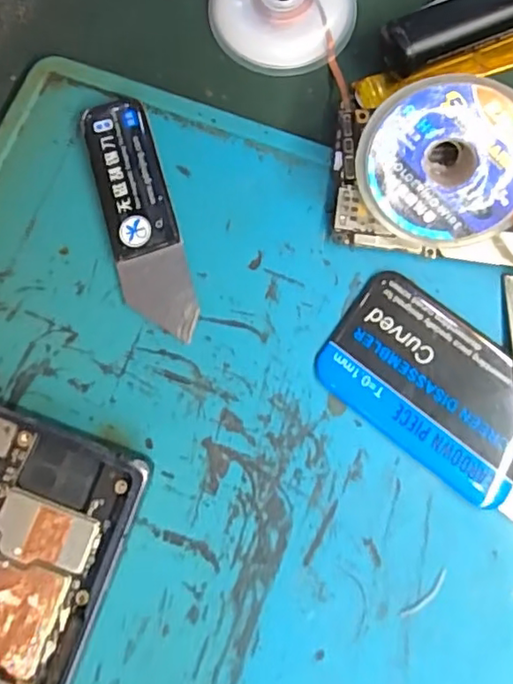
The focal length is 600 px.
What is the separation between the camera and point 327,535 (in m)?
0.166

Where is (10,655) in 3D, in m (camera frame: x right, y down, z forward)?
(-0.053, 0.062, 0.163)

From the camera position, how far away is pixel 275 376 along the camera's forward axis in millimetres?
165

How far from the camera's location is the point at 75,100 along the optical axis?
0.545 ft

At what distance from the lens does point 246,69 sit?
166 mm

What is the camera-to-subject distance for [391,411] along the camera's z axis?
0.162 m

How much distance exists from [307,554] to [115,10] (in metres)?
0.158

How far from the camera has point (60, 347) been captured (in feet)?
0.549

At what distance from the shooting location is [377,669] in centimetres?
16.6

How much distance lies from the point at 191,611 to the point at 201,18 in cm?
15.5

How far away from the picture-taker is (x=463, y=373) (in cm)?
16.1

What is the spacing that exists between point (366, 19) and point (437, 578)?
0.149 metres

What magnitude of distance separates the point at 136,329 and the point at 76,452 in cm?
3.1

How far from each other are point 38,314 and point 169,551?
0.218 ft

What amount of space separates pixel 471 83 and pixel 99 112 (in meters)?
0.101

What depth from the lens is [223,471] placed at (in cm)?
16.6

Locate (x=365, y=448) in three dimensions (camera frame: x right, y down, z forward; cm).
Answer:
(2.8, 2.3, 16.5)

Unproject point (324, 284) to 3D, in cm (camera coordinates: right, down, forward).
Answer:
(1.8, -1.7, 16.5)
